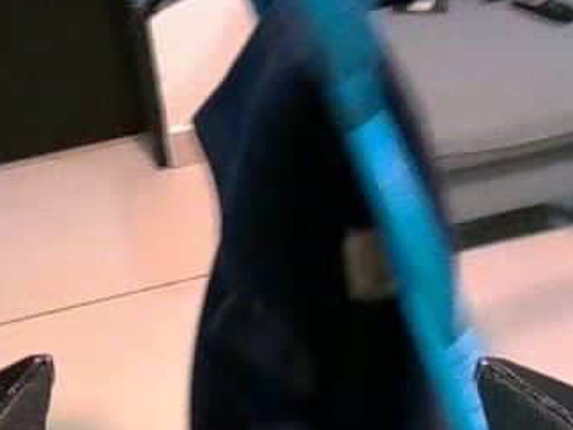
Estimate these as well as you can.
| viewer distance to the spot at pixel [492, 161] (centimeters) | 95.6 |
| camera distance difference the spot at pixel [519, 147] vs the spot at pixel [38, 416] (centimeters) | 83.0 |
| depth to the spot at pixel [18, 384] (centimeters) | 9.3 |
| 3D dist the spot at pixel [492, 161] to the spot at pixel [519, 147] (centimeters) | 3.9 |
